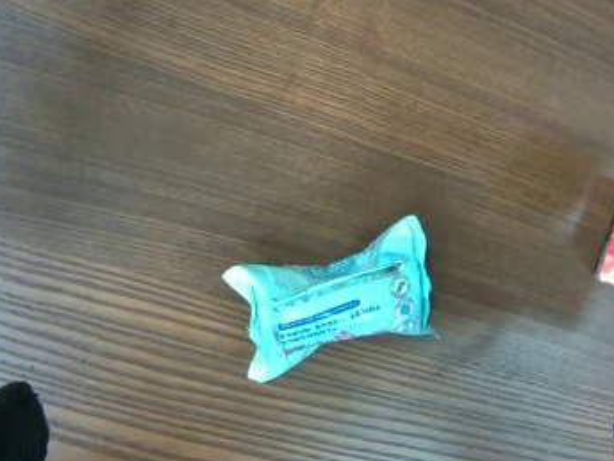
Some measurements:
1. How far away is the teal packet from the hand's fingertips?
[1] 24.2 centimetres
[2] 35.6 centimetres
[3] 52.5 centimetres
[1]
